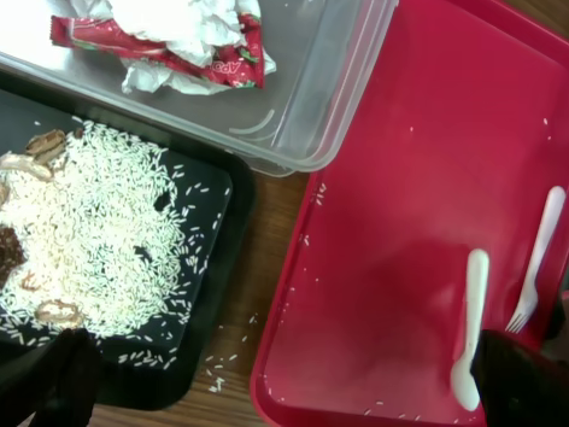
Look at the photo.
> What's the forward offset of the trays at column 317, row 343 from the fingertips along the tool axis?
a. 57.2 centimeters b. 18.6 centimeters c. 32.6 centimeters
b
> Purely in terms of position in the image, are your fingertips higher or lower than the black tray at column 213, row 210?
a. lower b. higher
a
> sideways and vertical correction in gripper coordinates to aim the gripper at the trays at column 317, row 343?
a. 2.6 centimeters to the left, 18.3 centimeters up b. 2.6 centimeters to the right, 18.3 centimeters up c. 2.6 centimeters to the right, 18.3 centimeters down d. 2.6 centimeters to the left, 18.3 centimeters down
c
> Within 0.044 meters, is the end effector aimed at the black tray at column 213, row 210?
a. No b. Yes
a
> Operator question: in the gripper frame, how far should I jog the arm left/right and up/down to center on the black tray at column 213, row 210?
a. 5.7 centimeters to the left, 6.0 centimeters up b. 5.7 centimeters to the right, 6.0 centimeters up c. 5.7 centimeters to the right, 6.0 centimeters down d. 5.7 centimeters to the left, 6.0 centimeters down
d
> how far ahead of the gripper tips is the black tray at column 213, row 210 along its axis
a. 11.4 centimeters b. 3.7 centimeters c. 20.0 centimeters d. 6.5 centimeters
c
